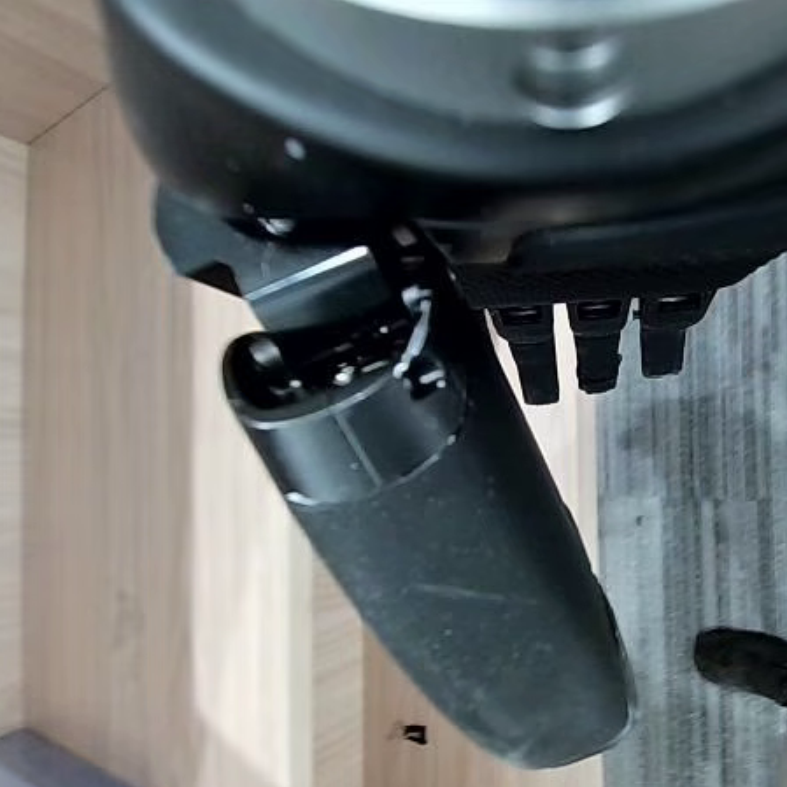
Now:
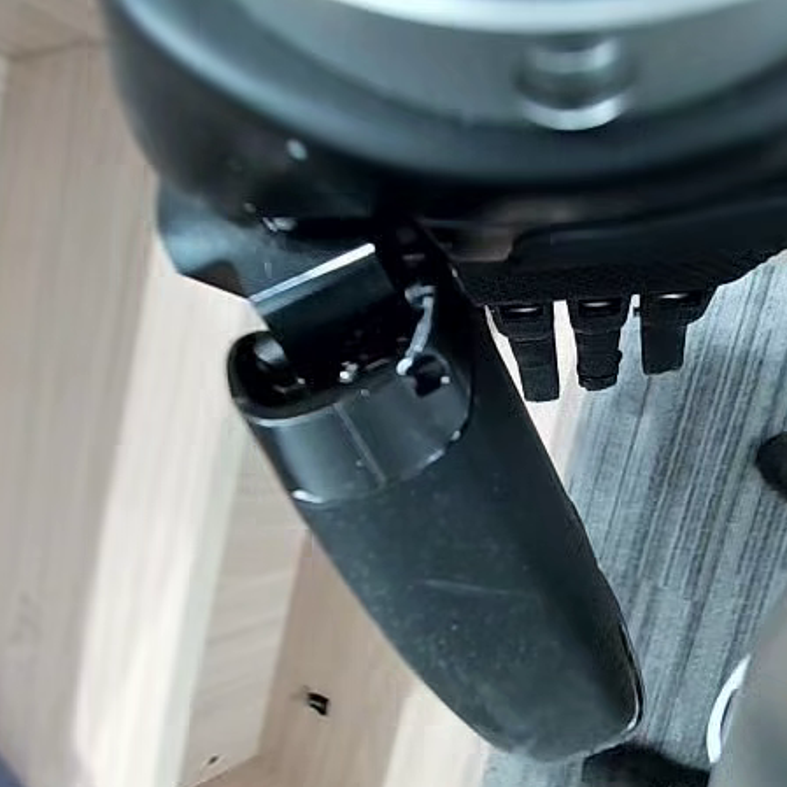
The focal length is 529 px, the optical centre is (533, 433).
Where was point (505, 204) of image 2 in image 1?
on the gripper
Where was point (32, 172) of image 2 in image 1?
[65, 223]
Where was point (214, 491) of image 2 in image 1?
hidden
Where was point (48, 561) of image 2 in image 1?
[140, 549]
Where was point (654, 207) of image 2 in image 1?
on the gripper
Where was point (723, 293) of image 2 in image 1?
hidden
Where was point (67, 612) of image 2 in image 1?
[169, 586]
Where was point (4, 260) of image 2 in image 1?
[50, 309]
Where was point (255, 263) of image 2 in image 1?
on the gripper
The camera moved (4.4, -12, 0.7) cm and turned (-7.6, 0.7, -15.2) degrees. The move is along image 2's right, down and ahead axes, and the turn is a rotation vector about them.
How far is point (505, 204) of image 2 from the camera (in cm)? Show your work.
Same point in image 1: it moves with the camera, so can't triangulate
Depth ≈ 5.1 cm
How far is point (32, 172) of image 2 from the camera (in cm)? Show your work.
Same point in image 1: (65, 223)
Lens distortion: small
Corrected for the turn = (65, 223) rotated by (7.6, -0.7, 15.2) degrees = (102, 3)
Shift in y = 3 - 172 = -169 px
Pixels from centre = 3 - 433 = -430 px
Depth = (focal length * move down - pixels from centre * move ahead) / shift = (529 * (-12) - (-430) * 0.7) / (-169) = (-6348 - (-301)) / (-169) = -6047 / (-169) = 35.8 cm
